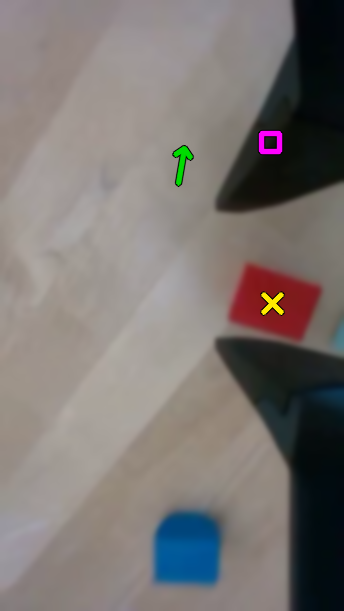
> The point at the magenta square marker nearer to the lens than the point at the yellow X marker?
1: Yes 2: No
1
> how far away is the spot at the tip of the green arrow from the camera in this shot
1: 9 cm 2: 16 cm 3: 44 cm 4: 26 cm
2
